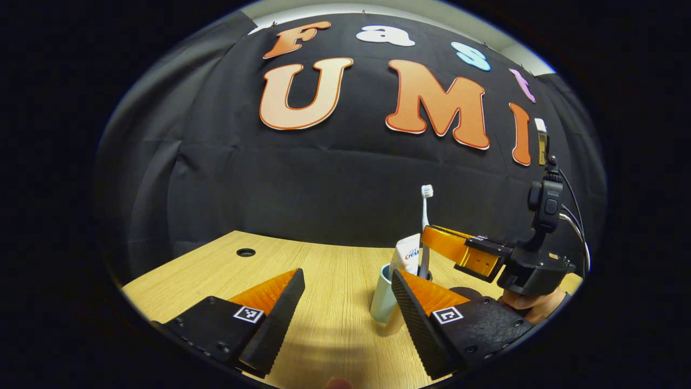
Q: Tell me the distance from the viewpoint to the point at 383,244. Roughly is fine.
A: 22 in
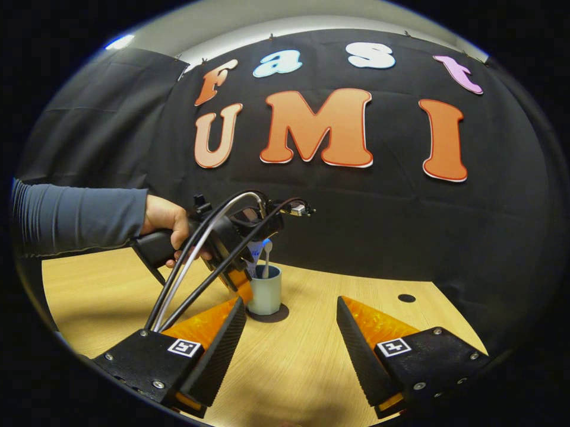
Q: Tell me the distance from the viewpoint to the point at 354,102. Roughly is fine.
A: 18 in
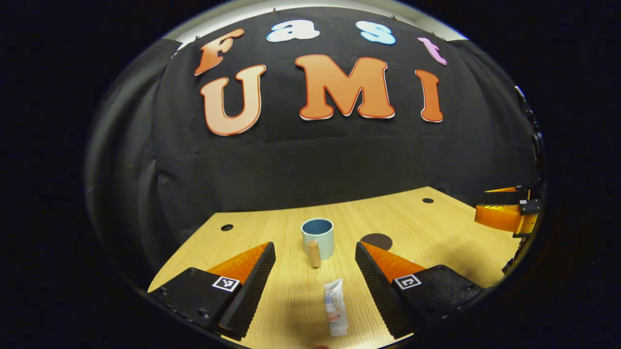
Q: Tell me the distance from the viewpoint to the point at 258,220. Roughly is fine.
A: 25 in
